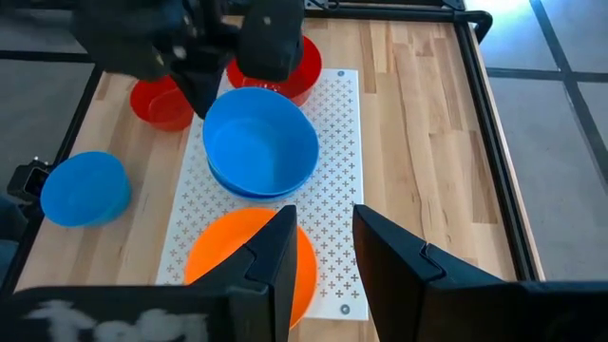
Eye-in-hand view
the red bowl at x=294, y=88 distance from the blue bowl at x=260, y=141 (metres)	0.084
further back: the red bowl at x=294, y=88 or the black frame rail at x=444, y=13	black frame rail
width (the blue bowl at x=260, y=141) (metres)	0.119
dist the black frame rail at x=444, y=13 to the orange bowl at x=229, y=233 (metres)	0.654
